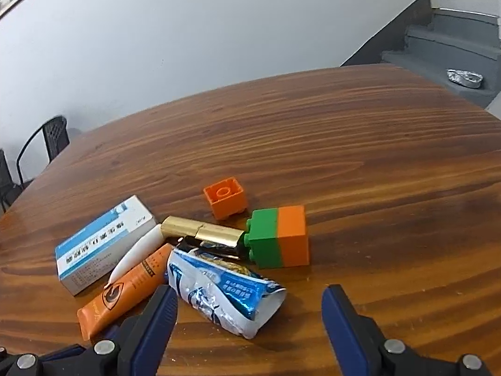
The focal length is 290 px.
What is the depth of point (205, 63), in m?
1.650
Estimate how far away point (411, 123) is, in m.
0.336
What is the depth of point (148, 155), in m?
0.439
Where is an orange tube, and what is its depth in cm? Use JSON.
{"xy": [144, 277], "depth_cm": 19.8}
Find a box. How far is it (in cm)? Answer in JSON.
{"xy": [95, 250], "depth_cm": 23.0}
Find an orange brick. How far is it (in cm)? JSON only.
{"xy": [291, 216], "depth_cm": 19.5}
